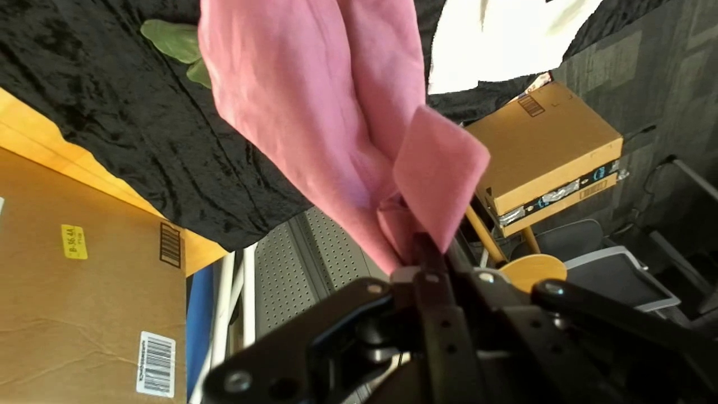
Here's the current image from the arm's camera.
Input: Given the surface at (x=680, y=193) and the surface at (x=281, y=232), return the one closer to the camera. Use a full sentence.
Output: Out of the surface at (x=680, y=193) and the surface at (x=281, y=232), closest to the camera is the surface at (x=281, y=232).
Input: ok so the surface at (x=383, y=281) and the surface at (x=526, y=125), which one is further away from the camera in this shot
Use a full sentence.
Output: Of the two, the surface at (x=383, y=281) and the surface at (x=526, y=125), the farther is the surface at (x=526, y=125).
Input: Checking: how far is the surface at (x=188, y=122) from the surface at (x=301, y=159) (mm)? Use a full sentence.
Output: The real-world distance between the surface at (x=188, y=122) and the surface at (x=301, y=159) is approximately 424 mm.
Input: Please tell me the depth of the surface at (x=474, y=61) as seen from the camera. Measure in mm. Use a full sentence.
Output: The distance from the camera to the surface at (x=474, y=61) is 568 mm.
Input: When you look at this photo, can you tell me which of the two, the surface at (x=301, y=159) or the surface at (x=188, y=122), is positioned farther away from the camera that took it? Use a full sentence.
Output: Checking the surface at (x=301, y=159) against the surface at (x=188, y=122), the farther from the camera turns out to be the surface at (x=188, y=122).
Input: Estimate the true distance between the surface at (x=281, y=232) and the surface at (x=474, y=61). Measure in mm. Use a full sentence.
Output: A string stretched from the surface at (x=281, y=232) to the surface at (x=474, y=61) would measure 974 mm.
